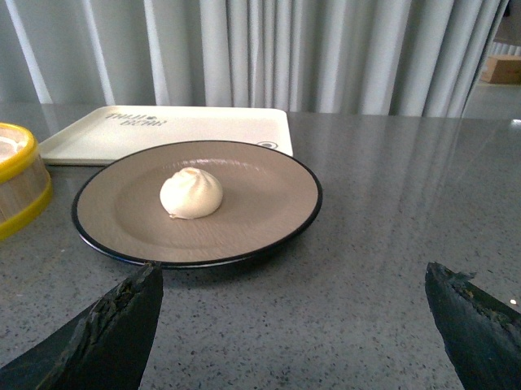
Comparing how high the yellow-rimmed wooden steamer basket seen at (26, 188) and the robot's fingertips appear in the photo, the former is higher.
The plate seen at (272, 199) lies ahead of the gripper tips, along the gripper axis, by 20.5 cm.
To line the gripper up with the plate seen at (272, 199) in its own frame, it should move 0.3 cm right and 9.3 cm down.
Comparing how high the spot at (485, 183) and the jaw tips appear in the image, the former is higher.
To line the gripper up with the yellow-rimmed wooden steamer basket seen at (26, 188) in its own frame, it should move 24.6 cm left and 8.4 cm down.
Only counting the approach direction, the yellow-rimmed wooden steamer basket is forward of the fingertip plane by 21.0 cm.
